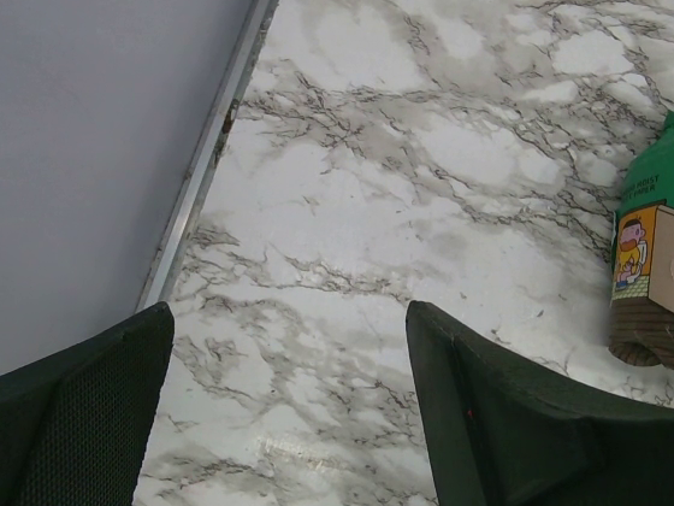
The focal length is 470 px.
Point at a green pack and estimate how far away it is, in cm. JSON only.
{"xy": [651, 300], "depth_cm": 26.8}
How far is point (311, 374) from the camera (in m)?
0.353
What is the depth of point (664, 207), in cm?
27.3
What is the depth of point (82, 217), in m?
0.308
